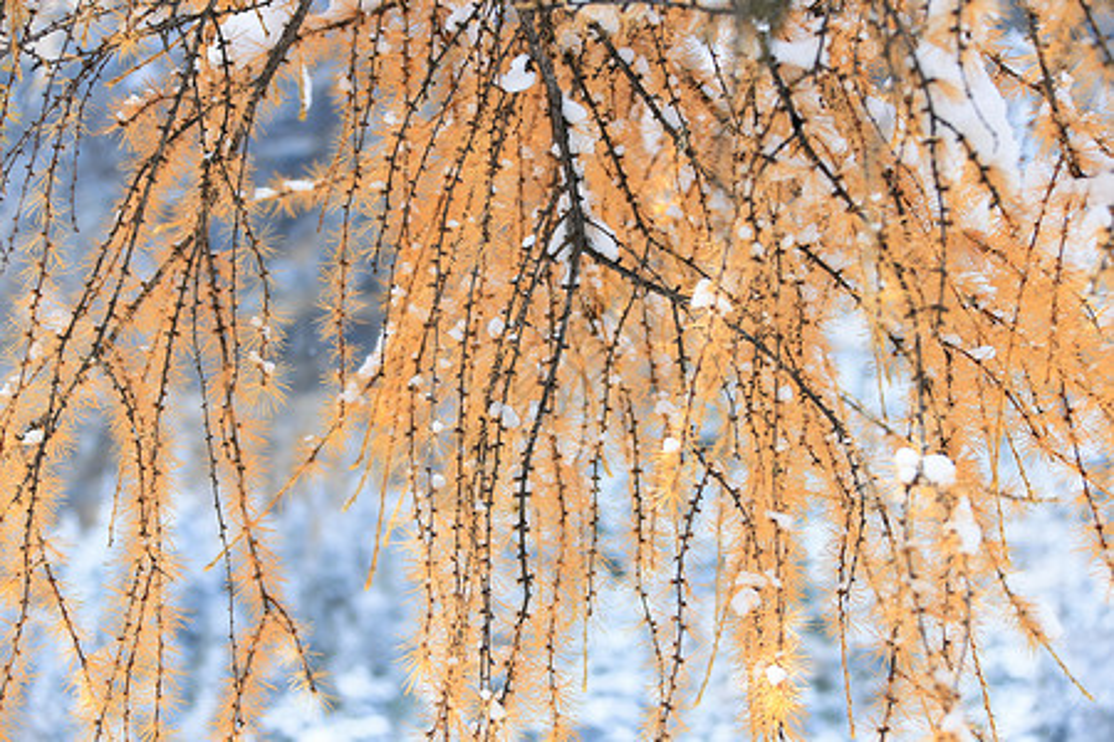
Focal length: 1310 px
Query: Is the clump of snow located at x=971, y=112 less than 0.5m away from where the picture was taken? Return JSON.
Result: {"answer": false}
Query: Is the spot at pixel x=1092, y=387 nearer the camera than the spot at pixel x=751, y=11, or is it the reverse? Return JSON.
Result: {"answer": "spot at pixel x=751, y=11"}
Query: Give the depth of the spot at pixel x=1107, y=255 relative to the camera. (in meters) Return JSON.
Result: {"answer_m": 0.886}
